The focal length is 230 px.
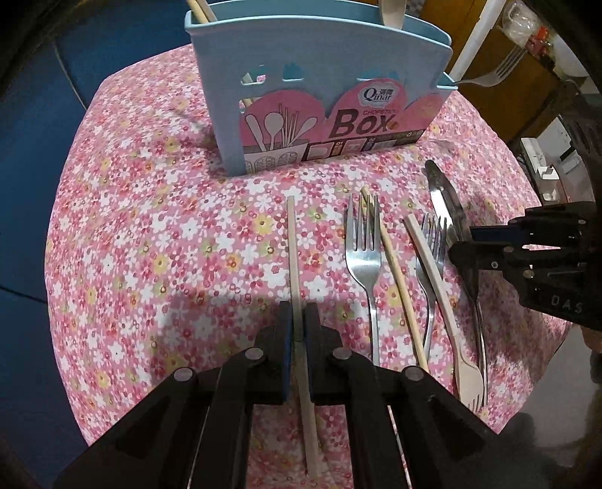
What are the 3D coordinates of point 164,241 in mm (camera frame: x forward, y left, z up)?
(132, 87, 6)

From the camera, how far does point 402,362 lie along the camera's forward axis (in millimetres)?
120

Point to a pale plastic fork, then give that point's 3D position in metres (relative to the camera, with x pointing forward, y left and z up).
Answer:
(437, 286), at (0.133, -0.091, -0.023)

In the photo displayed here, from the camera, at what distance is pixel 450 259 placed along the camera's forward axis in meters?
0.145

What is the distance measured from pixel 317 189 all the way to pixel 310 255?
47 millimetres

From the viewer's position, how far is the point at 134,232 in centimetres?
13.1

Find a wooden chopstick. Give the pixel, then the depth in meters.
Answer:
(294, 245), 0.137 meters

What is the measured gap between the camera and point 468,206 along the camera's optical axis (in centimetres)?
16.3

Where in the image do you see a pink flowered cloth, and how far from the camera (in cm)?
[169,245], 13.1 cm

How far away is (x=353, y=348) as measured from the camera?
121 mm

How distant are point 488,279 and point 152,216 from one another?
0.856ft

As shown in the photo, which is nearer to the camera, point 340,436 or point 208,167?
point 340,436

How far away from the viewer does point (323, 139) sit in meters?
0.143

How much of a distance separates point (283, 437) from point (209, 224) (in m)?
0.136

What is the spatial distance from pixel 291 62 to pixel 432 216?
14.1 cm

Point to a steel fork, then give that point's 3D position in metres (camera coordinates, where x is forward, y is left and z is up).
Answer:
[363, 256], at (0.139, -0.039, -0.003)

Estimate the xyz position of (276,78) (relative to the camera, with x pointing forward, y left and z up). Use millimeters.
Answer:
(90, 11, 85)

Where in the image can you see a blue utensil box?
[320, 94]

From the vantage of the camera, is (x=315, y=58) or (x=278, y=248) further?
(x=278, y=248)

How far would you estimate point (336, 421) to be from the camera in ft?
0.343

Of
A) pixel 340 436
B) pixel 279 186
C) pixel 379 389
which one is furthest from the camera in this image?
pixel 279 186

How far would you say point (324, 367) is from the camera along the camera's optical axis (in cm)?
7.7
